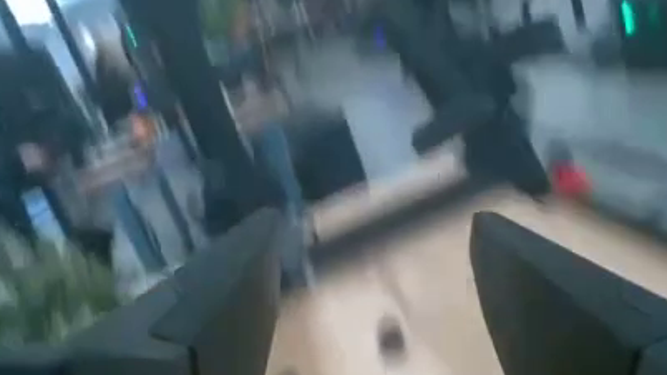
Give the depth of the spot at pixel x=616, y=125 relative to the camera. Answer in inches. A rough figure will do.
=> 105 inches
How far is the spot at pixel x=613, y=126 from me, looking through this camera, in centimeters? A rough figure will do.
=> 269 centimeters
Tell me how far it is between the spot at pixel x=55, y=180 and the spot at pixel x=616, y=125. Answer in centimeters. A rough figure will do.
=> 255 centimeters
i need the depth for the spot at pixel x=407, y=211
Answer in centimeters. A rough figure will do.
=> 74 centimeters
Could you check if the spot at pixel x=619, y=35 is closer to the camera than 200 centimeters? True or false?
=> false
